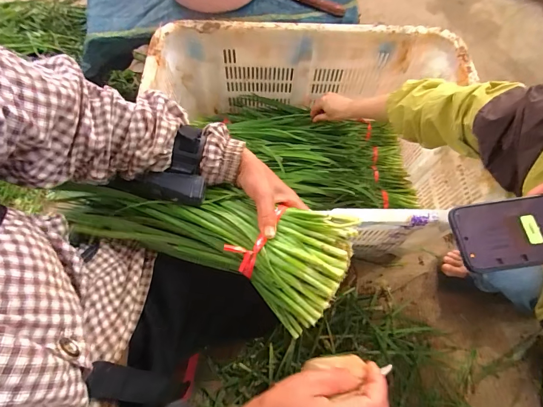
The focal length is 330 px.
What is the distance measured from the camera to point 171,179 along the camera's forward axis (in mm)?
399

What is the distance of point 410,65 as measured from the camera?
82.3cm

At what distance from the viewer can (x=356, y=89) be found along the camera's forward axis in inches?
35.06

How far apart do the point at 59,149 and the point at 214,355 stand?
59.4cm

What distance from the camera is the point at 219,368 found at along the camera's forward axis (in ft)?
2.488

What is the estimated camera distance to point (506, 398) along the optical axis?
0.747 meters

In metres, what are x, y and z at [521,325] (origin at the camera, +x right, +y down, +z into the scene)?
(0.612, 0.298, 0.809)

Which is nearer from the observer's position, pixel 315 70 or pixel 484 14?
pixel 315 70

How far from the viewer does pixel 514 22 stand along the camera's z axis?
1.272 meters

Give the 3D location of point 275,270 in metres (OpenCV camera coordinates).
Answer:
(0.005, 0.073, 0.364)

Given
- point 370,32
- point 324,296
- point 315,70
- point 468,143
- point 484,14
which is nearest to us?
point 324,296

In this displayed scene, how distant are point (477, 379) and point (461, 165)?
1.629 feet

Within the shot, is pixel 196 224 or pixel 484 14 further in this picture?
pixel 484 14

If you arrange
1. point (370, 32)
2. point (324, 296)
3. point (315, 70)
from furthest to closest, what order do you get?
point (315, 70) → point (370, 32) → point (324, 296)

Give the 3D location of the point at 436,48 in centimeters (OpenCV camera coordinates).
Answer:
(37.7, -35.5, 75.6)

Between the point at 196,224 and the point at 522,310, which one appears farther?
the point at 522,310

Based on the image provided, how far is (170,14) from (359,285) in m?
0.835

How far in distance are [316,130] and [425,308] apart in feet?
1.719

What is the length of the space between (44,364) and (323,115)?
72.9 cm

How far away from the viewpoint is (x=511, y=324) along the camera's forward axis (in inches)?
31.99

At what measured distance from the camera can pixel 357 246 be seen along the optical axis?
0.765 m

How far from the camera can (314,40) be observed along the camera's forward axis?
748mm

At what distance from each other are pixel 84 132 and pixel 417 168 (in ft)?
2.586
